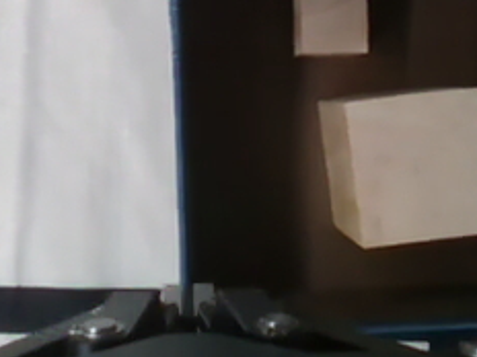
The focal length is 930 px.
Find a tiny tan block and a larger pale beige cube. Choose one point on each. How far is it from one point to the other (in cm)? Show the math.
Tiny tan block: at (329, 5), depth ~ 40.8 cm
Larger pale beige cube: at (408, 142), depth ~ 37.5 cm
Difference across the image ~ 6.3 cm
Depth difference = 40.8 - 37.5 = 3.3 cm
Total distance = sqrt(difference across the image**2 + depth difference**2) = sqrt(6.3**2 + 3.3**2) = 7.1 cm
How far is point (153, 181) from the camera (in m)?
0.431
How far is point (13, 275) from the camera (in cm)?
42.5
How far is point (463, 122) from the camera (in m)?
0.376
